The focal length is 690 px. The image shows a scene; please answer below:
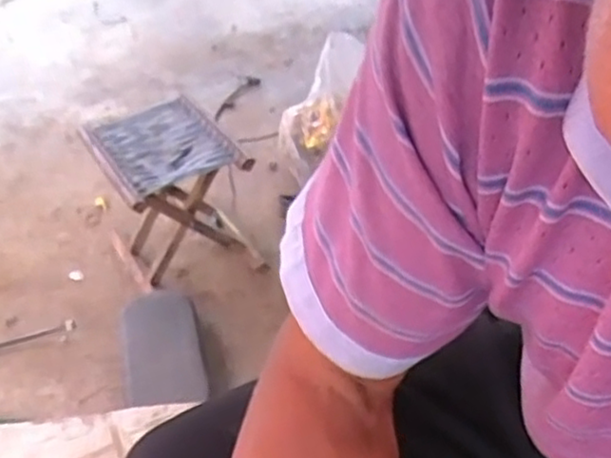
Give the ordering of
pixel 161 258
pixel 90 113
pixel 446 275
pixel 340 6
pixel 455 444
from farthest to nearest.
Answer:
1. pixel 340 6
2. pixel 90 113
3. pixel 161 258
4. pixel 455 444
5. pixel 446 275

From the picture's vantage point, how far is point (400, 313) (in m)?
0.320

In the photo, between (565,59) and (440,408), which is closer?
(565,59)

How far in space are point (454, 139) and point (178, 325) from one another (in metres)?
1.038

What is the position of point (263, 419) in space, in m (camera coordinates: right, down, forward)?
(-0.023, 0.104, 0.375)

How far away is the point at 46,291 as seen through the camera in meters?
1.434

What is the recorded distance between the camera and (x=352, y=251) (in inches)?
12.85

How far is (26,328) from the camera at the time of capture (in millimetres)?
1385

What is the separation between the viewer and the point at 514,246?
0.266 metres

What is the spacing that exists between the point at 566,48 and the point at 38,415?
123.7 cm

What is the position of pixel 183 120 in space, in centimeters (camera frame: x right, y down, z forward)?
(-24.8, -22.2, 141.4)

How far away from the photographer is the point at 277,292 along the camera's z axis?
4.733ft

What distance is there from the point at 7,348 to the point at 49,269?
0.197 metres

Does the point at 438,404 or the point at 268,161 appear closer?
the point at 438,404

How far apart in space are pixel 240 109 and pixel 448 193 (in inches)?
72.21

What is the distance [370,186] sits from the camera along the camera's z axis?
0.303 metres

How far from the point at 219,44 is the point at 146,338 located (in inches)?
60.65

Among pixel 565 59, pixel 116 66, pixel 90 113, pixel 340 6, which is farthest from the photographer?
pixel 340 6

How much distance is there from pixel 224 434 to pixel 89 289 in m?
1.063

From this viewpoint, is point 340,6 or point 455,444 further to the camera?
point 340,6

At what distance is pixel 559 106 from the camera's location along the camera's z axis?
226 mm

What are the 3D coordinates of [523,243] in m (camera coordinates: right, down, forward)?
(0.084, 0.006, 0.261)

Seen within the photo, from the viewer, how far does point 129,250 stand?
1.530m
